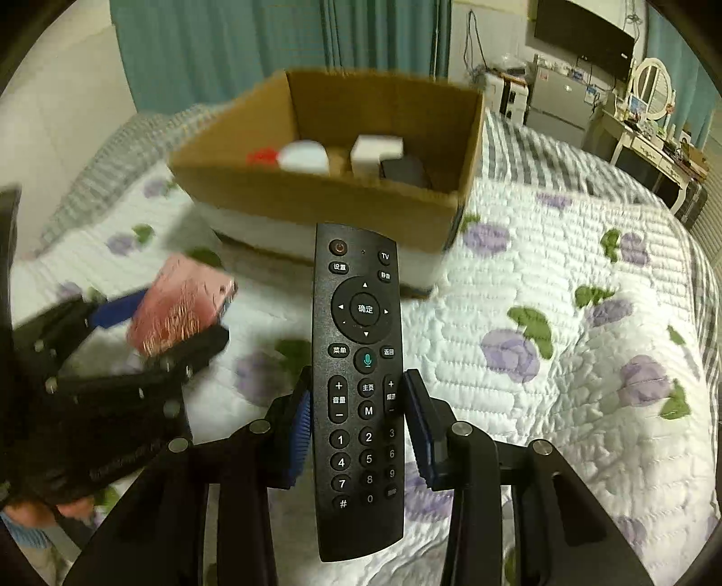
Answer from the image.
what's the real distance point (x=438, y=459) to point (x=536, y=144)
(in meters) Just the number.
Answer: 0.411
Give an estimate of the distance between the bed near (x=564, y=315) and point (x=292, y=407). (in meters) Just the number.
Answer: 0.217
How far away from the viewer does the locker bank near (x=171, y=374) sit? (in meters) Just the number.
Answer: Not found
